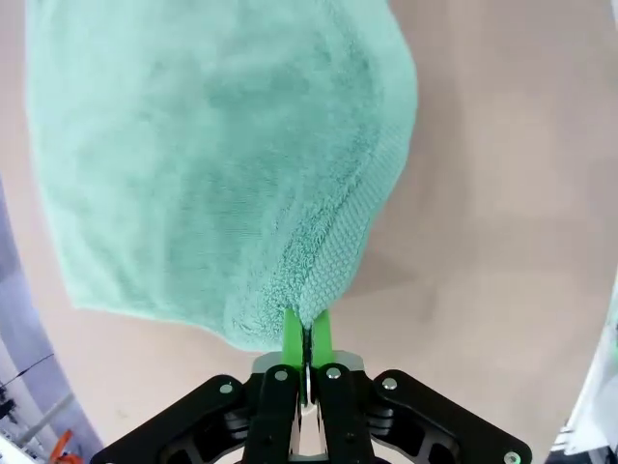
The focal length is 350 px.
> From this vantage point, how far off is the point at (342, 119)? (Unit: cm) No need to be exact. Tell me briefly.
The estimated depth of the point at (342, 119) from the camera is 20 centimetres.
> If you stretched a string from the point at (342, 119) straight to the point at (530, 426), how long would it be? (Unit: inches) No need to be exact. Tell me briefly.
The point at (342, 119) and the point at (530, 426) sit about 12 inches from each other.
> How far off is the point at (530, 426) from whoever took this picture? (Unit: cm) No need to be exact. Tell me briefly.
The depth of the point at (530, 426) is 24 centimetres.
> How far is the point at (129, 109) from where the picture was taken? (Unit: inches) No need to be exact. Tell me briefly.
Relative to the camera, the point at (129, 109) sits at a depth of 9 inches.
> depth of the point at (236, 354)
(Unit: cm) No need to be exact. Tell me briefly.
The distance from the camera to the point at (236, 354) is 28 centimetres.
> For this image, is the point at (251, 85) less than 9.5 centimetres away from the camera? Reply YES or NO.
NO
